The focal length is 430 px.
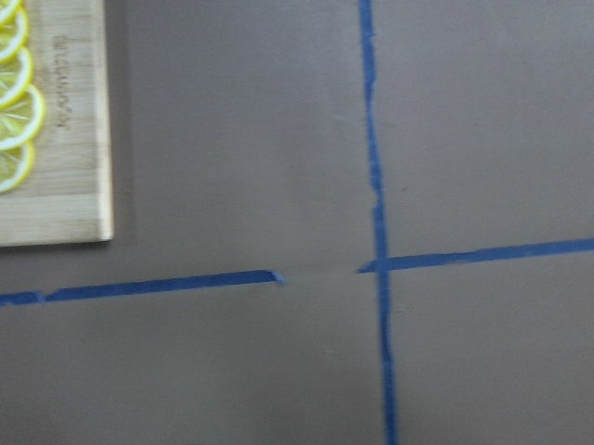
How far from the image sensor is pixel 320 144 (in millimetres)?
337

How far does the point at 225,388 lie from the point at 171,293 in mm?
87

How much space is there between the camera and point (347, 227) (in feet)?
1.11

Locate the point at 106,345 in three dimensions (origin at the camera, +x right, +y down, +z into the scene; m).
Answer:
(-0.153, 0.100, 0.342)

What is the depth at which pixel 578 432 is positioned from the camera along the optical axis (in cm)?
33.8

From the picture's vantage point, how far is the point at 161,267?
1.113ft

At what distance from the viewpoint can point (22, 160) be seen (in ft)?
1.05

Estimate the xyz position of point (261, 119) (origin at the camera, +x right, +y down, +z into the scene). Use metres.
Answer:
(-0.028, -0.080, 0.337)

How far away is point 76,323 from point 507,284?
13.52 inches

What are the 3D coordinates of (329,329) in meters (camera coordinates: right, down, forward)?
(0.025, 0.086, 0.339)

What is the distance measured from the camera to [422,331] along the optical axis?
338 mm

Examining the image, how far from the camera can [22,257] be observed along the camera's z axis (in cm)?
34.1

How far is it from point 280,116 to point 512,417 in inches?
11.85

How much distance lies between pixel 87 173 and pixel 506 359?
354 millimetres

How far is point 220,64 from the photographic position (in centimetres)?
33.5

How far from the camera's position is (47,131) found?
319 mm

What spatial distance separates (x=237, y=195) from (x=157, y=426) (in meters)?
0.20

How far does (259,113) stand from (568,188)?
0.818 feet
